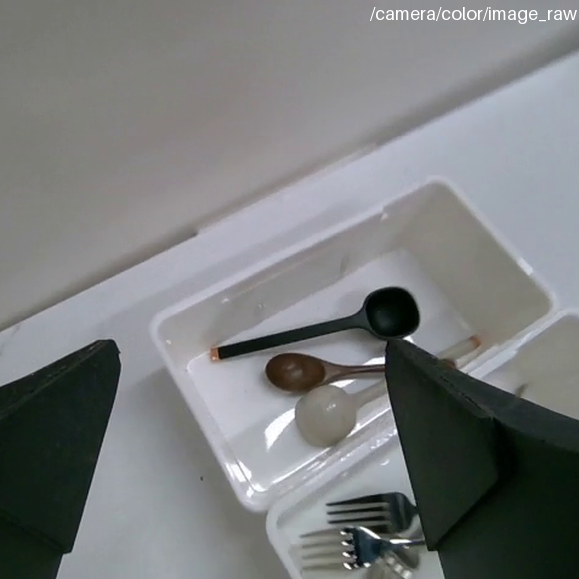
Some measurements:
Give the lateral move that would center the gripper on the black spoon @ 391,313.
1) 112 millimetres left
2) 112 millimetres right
2
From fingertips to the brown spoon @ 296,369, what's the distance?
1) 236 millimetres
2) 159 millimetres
1
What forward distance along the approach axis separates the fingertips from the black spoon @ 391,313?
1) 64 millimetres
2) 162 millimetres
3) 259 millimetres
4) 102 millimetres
2
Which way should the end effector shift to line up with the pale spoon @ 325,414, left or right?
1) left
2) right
2
